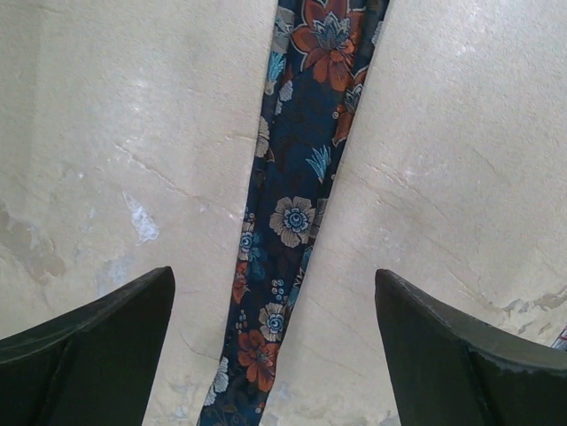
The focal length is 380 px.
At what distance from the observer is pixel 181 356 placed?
0.789 ft

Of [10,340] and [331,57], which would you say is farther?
[331,57]

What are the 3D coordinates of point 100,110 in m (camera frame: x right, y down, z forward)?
(-0.088, -0.049, 0.185)

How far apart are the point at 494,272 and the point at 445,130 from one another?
8.7 cm

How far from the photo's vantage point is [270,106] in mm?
173

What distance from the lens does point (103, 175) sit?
198 millimetres

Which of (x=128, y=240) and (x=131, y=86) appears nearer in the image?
(x=131, y=86)

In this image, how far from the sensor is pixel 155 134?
188 mm

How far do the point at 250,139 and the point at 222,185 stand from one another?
2.8cm

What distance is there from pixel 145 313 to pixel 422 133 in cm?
14.3

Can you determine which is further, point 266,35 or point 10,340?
point 266,35

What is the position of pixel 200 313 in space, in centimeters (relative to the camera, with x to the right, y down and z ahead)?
(-4.9, 6.0, 22.7)

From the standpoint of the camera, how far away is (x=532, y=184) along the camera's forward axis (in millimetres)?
187

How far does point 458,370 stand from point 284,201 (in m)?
0.113

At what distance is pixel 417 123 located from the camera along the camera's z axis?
0.179 m

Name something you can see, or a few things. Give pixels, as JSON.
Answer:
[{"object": "tie", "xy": [295, 204]}]

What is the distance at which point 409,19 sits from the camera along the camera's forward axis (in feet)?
0.534

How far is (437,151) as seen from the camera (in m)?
0.184
